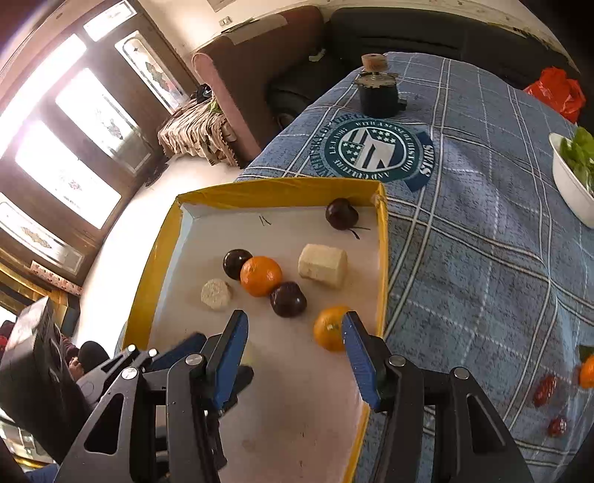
Question: Say how far the yellow-rimmed tray at (x=382, y=260) is from the plum at (x=288, y=299). Tell me briefly.
Answer: Estimated: 0.076 meters.

Question: width of the plum? Tell me briefly.
Answer: Best guess: 0.027 meters.

Question: Which of the yellow-rimmed tray and the dark jar is at the front, depth-wise? Tell me briefly.
Answer: the yellow-rimmed tray

Question: Please tell me the depth of the plum as seen from the camera. Answer in a sentence.
Answer: I'd estimate 0.171 meters.

